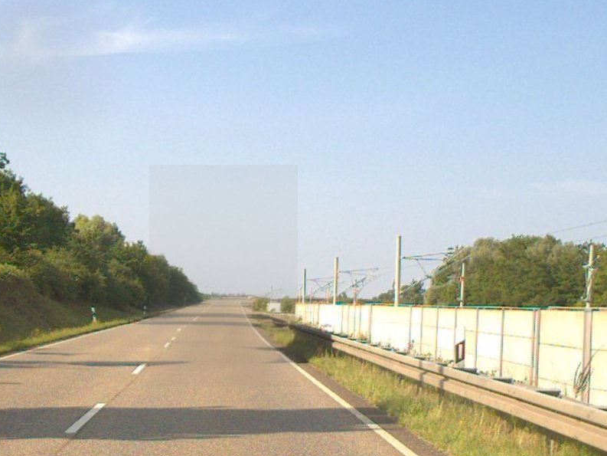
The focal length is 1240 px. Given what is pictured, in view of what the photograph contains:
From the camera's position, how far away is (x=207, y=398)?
64.8 feet

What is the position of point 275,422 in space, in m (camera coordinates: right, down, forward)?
(-0.37, 2.40, 15.95)

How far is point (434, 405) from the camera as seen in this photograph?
57.3 feet

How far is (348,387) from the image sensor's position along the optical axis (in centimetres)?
2236

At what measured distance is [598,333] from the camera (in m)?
33.3

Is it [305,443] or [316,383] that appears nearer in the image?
[305,443]

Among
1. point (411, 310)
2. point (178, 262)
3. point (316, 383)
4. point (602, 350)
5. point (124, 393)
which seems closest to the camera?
point (124, 393)

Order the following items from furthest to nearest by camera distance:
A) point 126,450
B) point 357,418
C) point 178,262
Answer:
1. point 178,262
2. point 357,418
3. point 126,450

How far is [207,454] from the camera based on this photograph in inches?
483

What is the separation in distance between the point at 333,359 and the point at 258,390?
8387 mm

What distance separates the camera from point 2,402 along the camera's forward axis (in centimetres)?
1810

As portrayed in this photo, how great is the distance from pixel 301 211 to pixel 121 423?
15549 millimetres

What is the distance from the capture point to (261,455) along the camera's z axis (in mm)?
12357

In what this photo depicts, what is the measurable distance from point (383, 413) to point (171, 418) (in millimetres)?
3139

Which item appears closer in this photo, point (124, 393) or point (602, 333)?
point (124, 393)

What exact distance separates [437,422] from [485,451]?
2298 mm

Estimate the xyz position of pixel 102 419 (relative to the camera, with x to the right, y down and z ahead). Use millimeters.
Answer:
(-2622, 2374, 15900)

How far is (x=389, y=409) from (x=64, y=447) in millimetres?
5875

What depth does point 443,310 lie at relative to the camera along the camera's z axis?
64.9 meters

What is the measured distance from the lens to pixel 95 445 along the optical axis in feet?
42.5

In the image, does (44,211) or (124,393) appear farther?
(44,211)

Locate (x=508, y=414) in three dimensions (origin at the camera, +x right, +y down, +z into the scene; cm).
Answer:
(240, 209, 1450)

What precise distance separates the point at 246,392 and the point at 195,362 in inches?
373
